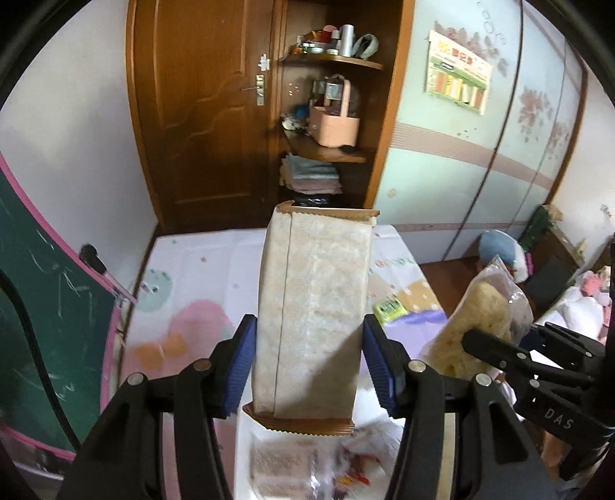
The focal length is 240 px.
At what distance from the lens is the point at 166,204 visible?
145.0cm

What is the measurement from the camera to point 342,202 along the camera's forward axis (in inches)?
48.47

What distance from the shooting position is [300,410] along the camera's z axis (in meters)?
0.10

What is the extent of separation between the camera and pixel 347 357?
0.11m

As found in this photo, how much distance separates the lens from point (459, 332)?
137mm

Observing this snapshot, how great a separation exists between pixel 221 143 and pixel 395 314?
1354 millimetres

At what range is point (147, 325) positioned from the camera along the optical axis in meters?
0.38

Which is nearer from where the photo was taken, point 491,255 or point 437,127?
point 437,127

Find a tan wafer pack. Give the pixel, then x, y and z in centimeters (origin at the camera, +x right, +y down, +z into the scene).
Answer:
[313, 308], at (0.3, 2.3, 11.2)

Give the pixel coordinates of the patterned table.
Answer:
[184, 269]

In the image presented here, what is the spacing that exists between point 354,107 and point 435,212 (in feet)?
2.36

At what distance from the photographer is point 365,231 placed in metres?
0.12

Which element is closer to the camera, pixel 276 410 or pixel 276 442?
pixel 276 410

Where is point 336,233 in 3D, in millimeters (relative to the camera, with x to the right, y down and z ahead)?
(16, -14, 119)

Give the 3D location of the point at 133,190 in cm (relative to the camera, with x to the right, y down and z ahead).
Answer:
(-104.5, -42.7, 110.3)

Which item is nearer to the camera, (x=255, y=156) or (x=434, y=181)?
(x=434, y=181)

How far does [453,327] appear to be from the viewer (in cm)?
14.4

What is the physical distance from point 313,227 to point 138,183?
1565 millimetres

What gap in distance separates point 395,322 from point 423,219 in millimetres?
958
